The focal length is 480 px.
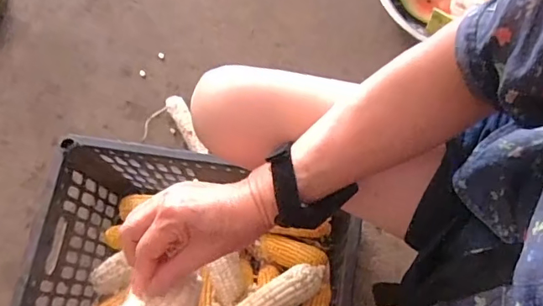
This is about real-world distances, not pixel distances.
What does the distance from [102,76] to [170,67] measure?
0.135 m

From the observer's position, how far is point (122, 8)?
107.3 cm

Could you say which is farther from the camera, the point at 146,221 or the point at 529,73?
the point at 146,221

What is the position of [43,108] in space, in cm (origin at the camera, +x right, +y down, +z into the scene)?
(-45.0, -8.7, 102.6)

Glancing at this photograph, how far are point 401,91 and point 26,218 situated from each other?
0.810 metres

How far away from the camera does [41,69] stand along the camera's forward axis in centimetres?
105.1

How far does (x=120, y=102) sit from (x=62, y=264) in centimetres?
37.6

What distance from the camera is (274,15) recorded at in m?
1.063

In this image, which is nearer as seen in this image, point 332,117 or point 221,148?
point 332,117

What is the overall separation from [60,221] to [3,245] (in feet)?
0.903

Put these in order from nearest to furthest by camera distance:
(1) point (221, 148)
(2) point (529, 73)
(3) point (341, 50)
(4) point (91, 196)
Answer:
(2) point (529, 73)
(1) point (221, 148)
(4) point (91, 196)
(3) point (341, 50)

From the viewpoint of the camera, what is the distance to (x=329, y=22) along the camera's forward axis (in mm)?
1050

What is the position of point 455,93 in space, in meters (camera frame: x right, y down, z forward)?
(0.147, -0.047, 0.375)

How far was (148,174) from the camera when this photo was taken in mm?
817

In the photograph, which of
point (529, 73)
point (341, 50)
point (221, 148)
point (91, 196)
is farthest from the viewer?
point (341, 50)

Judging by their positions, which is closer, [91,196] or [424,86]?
[424,86]

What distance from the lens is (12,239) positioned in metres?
0.934

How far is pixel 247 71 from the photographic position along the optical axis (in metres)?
0.485

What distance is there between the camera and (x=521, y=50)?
0.306 m

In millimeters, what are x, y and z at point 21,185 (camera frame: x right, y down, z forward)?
(-469, 64, 970)

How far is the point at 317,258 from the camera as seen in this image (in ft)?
2.670

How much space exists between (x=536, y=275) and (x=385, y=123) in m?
0.164

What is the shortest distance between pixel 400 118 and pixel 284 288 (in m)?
0.455
